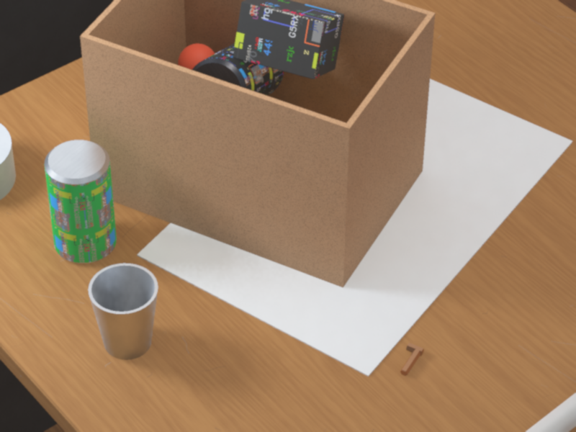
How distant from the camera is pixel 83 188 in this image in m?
1.81

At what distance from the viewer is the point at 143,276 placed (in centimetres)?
178.0

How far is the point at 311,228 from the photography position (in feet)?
6.00

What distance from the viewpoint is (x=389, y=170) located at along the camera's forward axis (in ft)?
6.15

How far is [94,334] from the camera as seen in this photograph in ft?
5.97

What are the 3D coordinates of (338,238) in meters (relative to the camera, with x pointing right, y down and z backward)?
(0.051, 0.023, -1.820)

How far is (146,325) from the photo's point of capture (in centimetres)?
176.6

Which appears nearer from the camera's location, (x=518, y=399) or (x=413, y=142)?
(x=518, y=399)

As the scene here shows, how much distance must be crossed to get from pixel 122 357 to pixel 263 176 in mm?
229

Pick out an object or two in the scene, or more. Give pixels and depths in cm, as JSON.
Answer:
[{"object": "hex key", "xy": [412, 358], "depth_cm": 179.0}, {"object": "box", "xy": [289, 37], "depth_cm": 182.1}]

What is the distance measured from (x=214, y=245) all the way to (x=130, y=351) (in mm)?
178

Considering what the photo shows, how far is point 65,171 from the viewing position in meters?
1.81

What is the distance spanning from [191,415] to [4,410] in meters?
0.98

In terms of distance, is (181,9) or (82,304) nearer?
(82,304)

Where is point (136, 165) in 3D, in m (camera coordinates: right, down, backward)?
(-0.159, -0.053, -1.898)

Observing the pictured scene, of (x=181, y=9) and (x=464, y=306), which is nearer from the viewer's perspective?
(x=464, y=306)

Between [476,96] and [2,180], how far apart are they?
553 mm

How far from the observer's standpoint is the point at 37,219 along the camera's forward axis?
1.94 meters
